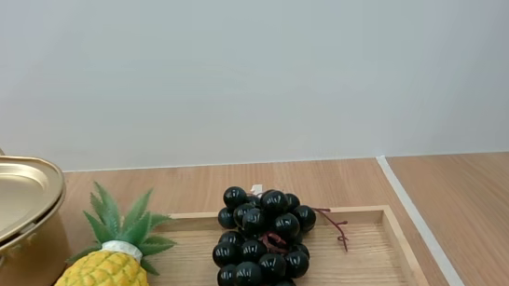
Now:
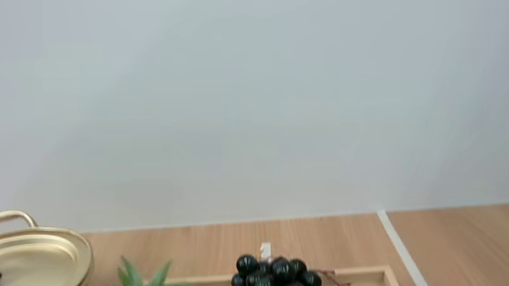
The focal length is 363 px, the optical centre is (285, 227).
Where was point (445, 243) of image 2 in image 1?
[447, 187]
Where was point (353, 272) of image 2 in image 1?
[350, 211]
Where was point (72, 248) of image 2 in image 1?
[41, 176]
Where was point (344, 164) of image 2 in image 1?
[343, 101]
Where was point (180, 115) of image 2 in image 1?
[163, 38]
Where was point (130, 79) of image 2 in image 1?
out of view
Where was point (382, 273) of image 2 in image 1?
[381, 212]
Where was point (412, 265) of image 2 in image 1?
[412, 207]
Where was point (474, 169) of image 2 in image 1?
[481, 111]
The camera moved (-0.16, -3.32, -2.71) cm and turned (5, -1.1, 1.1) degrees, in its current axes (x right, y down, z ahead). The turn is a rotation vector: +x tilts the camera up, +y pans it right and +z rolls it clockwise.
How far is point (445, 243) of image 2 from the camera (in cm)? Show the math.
Match in image 1: (447, 187)
Lens distortion: small
With the camera's turn undone = (447, 187) rotated by (-5, 1.1, -1.1) degrees = (454, 215)
Disparity in y = 215 - 243 = -28 px
Pixels from centre = 215 - 227 = -12 px
Depth = (focal length * move down - pixels from centre * move ahead) / disparity = (363 * (-3.32) - (-12) * (-2.71)) / (-28) = (-1205.16 - 32.52) / (-28) = -1237.68 / (-28) = 44.2 cm
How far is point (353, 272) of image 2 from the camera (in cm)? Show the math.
Match in image 1: (350, 211)
Lens distortion: small
With the camera's turn undone = (350, 211) rotated by (-5, 1.1, -1.1) degrees = (357, 241)
Disparity in y = 241 - 272 = -31 px
Pixels from centre = 241 - 227 = 14 px
Depth = (focal length * move down - pixels from centre * move ahead) / disparity = (363 * (-3.32) - 14 * (-2.71)) / (-31) = (-1205.16 - (-37.94)) / (-31) = -1167.22 / (-31) = 37.7 cm
